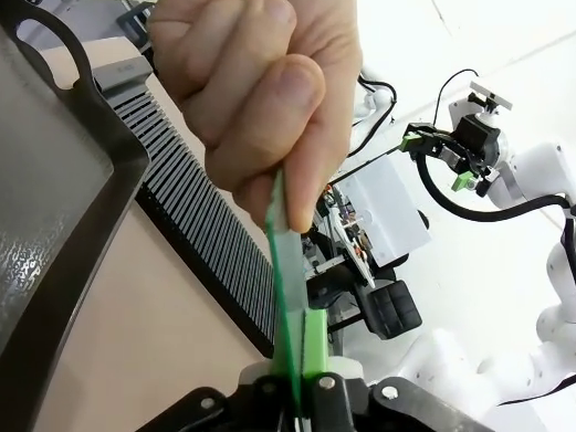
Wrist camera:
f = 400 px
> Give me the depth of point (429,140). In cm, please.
56 cm.
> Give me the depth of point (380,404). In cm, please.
12 cm.
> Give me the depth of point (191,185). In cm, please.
56 cm.
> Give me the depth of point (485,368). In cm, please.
70 cm.
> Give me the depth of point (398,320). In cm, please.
304 cm.
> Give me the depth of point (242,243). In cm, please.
63 cm.
